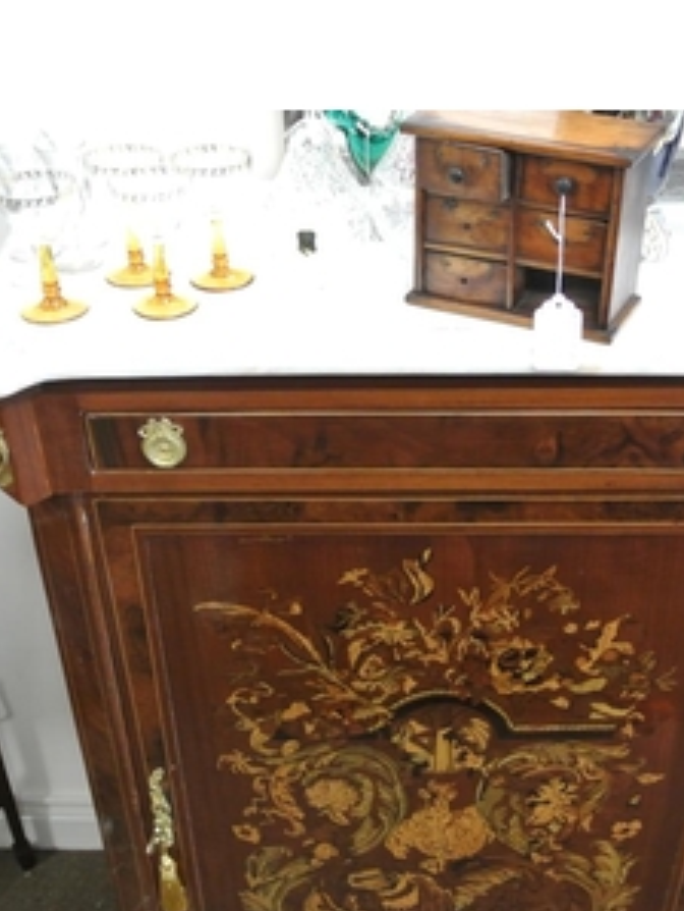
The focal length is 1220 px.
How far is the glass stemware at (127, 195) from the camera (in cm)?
123.4
